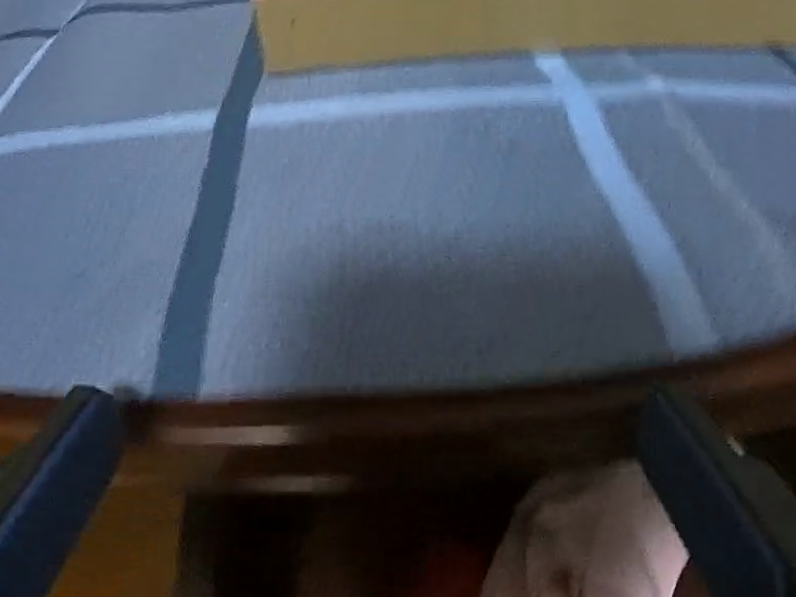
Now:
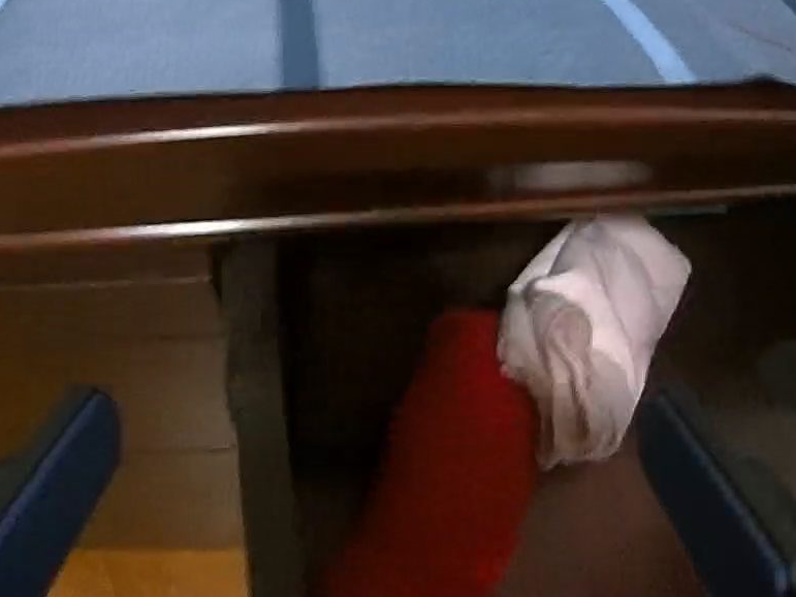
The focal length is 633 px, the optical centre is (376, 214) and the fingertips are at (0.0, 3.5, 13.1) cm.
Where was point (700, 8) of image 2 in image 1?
[742, 201]
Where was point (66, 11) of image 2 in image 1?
out of view
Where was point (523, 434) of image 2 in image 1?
out of view
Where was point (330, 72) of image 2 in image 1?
[212, 371]
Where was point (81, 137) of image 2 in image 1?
out of view
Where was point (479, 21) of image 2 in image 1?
[423, 271]
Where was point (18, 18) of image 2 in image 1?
out of view
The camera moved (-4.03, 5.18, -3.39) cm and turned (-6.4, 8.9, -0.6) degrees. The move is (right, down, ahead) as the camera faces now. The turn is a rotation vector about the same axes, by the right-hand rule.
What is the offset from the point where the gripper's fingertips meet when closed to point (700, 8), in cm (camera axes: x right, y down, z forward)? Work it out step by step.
In image 1: (742, 201)
Lens distortion: too large to triangulate
Estimated depth: about 19.6 cm
Right of the camera: about 11.6 cm
Down from the camera: about -7.3 cm
Offset = (right, down, depth) - fingertips = (11.6, -7.3, 19.6) - (0.0, 3.5, 13.1) = (11.6, -10.8, 6.5) cm
Would closing now pinch that exact spot? no
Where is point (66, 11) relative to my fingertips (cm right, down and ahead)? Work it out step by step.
In image 1: out of view, so can't triangulate
Estimated depth: about 16.7 cm
Right of the camera: about -9.3 cm
Down from the camera: about -6.1 cm
Offset = (right, down, depth) - fingertips = (-9.3, -6.1, 16.7) - (0.0, 3.5, 13.1) = (-9.3, -9.6, 3.6) cm
Would closing now pinch that exact spot? no
